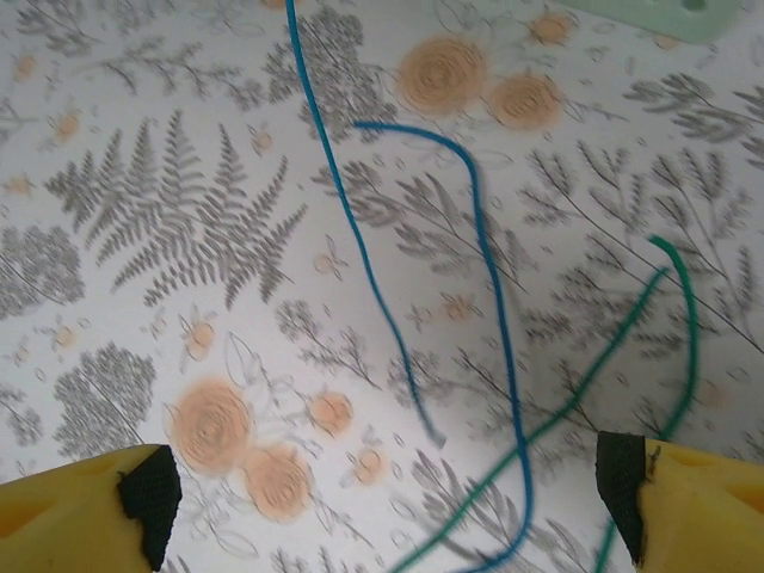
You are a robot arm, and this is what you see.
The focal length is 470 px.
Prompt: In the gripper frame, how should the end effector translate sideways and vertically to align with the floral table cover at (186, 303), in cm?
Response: left: 9.7, down: 3.1

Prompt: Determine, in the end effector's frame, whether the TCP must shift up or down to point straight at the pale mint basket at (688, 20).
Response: up

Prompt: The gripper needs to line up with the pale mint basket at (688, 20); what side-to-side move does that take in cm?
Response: right: 12.7

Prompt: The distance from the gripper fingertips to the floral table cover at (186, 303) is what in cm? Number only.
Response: 16.7

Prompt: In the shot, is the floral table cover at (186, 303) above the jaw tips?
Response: yes

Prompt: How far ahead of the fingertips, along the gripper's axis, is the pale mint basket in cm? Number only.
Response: 15.2

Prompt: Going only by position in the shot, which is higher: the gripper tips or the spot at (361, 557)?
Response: the gripper tips

